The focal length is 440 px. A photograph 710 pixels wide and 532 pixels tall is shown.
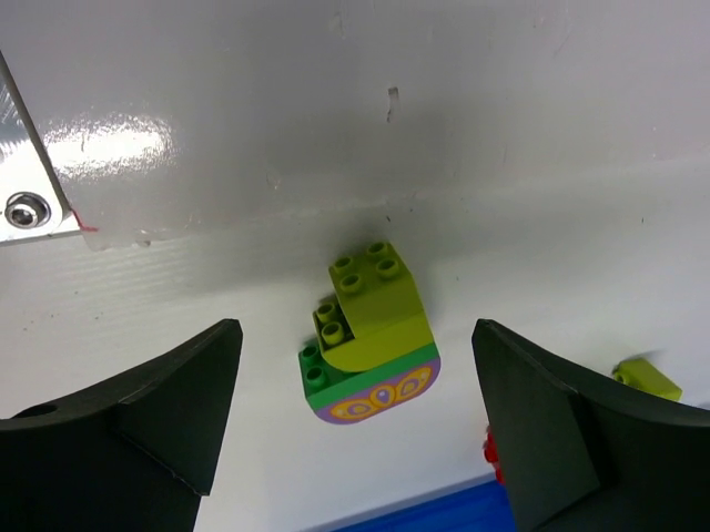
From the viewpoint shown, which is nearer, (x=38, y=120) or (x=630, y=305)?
(x=38, y=120)

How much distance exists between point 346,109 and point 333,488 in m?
0.228

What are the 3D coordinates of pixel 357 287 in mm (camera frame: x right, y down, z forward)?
(-2, 7, 176)

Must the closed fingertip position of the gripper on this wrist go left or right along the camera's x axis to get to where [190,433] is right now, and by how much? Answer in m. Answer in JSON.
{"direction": "left", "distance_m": 0.040}

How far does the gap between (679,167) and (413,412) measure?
191mm

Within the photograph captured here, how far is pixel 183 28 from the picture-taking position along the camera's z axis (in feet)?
0.455

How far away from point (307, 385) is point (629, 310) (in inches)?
7.71

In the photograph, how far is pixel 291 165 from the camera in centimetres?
16.8

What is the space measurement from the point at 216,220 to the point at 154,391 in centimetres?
9.7

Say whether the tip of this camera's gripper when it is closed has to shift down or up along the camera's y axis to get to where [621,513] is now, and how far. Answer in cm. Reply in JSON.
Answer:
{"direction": "down", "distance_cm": 1.7}

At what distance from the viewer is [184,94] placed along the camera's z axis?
148 millimetres

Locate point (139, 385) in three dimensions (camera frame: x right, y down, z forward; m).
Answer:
(-0.047, 0.024, 0.091)

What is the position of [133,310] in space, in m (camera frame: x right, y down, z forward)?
(-0.098, 0.017, 0.186)

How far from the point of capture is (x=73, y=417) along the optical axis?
0.072m

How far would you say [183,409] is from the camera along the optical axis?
0.103m

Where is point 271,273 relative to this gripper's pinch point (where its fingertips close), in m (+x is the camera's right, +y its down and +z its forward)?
(-0.038, -0.021, 0.043)

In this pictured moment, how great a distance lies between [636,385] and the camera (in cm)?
27.1

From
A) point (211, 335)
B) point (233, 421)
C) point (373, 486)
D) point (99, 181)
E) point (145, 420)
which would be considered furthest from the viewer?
point (373, 486)

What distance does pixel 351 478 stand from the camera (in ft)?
0.900

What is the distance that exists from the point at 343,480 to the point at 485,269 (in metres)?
0.161

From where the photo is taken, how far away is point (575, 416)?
8.2 centimetres

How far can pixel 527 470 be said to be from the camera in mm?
105

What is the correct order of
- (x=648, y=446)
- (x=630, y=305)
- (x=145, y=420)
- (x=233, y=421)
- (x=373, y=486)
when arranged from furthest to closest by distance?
(x=373, y=486)
(x=630, y=305)
(x=233, y=421)
(x=145, y=420)
(x=648, y=446)

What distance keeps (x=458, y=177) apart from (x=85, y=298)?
0.539 ft

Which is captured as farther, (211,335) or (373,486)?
(373,486)

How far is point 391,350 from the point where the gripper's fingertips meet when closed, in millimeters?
46
